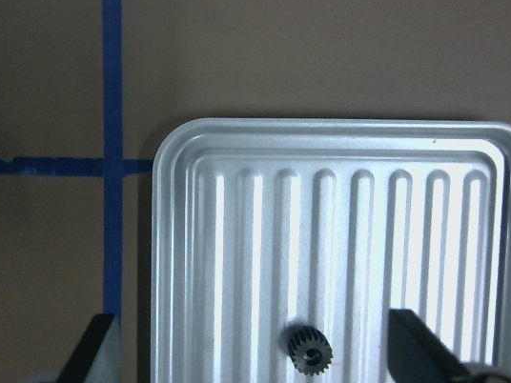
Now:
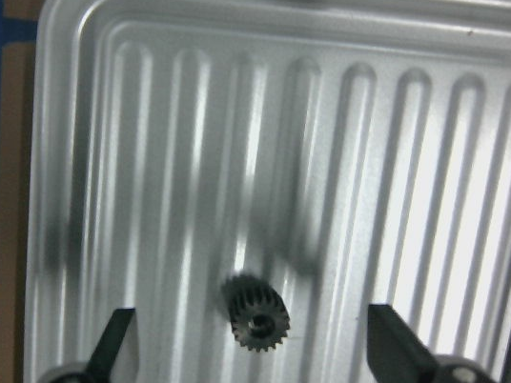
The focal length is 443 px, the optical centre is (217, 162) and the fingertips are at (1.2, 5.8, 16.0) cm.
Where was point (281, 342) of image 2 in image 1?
[327, 367]
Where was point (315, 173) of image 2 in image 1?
[339, 245]
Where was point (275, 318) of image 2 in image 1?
[321, 350]
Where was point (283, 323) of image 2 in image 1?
[328, 353]
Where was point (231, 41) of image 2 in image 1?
[274, 162]
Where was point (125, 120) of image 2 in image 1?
[207, 220]
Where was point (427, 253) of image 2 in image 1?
[424, 295]
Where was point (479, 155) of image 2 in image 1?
[451, 224]
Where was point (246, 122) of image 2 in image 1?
[289, 214]
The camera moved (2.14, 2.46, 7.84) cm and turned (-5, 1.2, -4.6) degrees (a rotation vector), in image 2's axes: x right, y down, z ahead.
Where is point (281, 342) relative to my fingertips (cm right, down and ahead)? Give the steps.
Match in image 1: (327, 367)
Lens distortion: small
With the camera's turn undone = (327, 367) rotated by (5, -1.2, 4.6) degrees = (299, 328)
Disparity in x = 299 − 281 = 18 px
Pixels from centre = 299 − 217 = 82 px
Depth = (focal length × move right − pixels from centre × move ahead) ÷ disparity = (443 × 2.14 − 82 × 7.84) ÷ 18 = (948.02 − 642.88) ÷ 18 = 305.14 ÷ 18 = 17.0 cm
Right of the camera = (x − centre x) × depth ÷ focal length = (281 − 217) × 17.0 ÷ 443 = 2.5 cm
Down from the camera = (y − centre y) × depth ÷ focal length = (342 − 162) × 17.0 ÷ 443 = 6.9 cm
From the fingertips = (right, down, depth) − fingertips = (2.5, 6.9, 17.0) − (1.2, 5.8, 16.0) = (1.3, 1.1, 1.0) cm
Between the fingers? maybe
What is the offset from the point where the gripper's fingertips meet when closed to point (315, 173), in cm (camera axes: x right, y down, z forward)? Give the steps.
Match in image 1: (339, 245)
Lens distortion: small
With the camera's turn undone = (339, 245) rotated by (5, -1.2, 4.6) degrees = (322, 214)
Disparity in y = 214 − 173 = 41 px
Pixels from centre = 214 − 162 = 52 px
Depth = (focal length × move down − pixels from centre × move ahead) ÷ disparity = (443 × 2.46 − 52 × 7.84) ÷ 41 = (1089.78 − 407.68) ÷ 41 = 682.1 ÷ 41 = 16.6 cm
Right of the camera = (x − centre x) × depth ÷ focal length = (315 − 217) × 16.6 ÷ 443 = 3.7 cm
Down from the camera = (y − centre y) × depth ÷ focal length = (173 − 162) × 16.6 ÷ 443 = 0.4 cm
From the fingertips = (right, down, depth) − fingertips = (3.7, 0.4, 16.6) − (1.2, 5.8, 16.0) = (2.5, -5.4, 0.6) cm
Between the fingers? no
